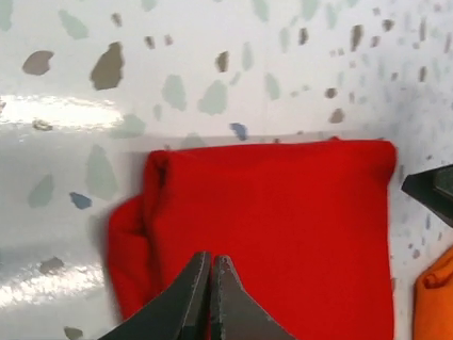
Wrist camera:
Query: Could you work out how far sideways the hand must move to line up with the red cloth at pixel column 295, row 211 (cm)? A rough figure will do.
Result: Right 5 cm.
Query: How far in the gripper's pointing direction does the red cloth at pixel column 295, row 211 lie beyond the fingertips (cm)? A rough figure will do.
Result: 9 cm.
